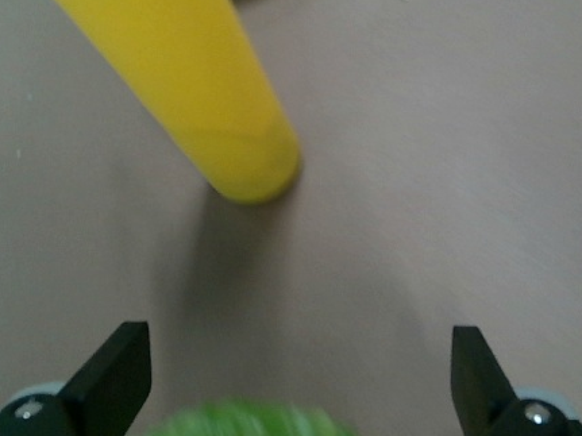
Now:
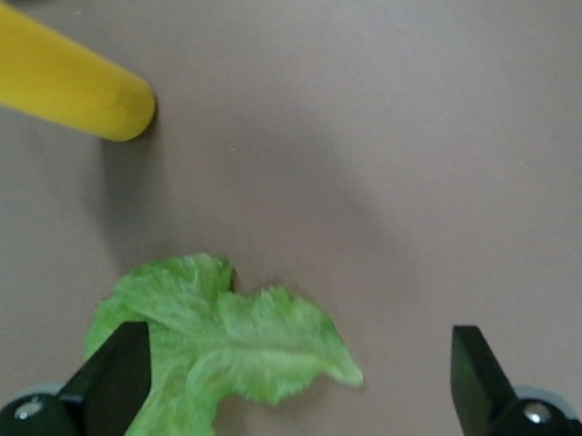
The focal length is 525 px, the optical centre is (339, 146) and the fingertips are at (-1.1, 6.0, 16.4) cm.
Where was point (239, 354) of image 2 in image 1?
out of view
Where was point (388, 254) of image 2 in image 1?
out of view
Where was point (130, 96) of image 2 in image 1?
[278, 139]
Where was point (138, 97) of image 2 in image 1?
[285, 146]
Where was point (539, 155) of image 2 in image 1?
out of view
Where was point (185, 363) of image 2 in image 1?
out of view
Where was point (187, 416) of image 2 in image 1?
out of view
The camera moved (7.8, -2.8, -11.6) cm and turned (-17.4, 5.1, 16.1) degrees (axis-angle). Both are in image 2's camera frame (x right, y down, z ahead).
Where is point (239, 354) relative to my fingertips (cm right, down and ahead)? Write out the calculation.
In image 1: out of view, so can't triangulate
Depth by eye ≈ 28.8 cm
Right of the camera = (x − centre x) × depth ÷ focal length = (239 − 339) × 28.8 ÷ 525 = -5.5 cm
Down from the camera = (y − centre y) × depth ÷ focal length = (354 − 146) × 28.8 ÷ 525 = 11.4 cm
Offset = (right, down, depth) − fingertips = (-5.5, 11.4, 28.8) − (-1.1, 6.0, 16.4) = (-4.4, 5.4, 12.4) cm
Between the fingers? no
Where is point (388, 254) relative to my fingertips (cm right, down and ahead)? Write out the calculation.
In image 1: out of view, so can't triangulate
Depth by eye ≈ 29.9 cm
Right of the camera = (x − centre x) × depth ÷ focal length = (388 − 339) × 29.9 ÷ 525 = 2.8 cm
Down from the camera = (y − centre y) × depth ÷ focal length = (254 − 146) × 29.9 ÷ 525 = 6.2 cm
Offset = (right, down, depth) − fingertips = (2.8, 6.2, 29.9) − (-1.1, 6.0, 16.4) = (3.9, 0.2, 13.5) cm
Between the fingers? no
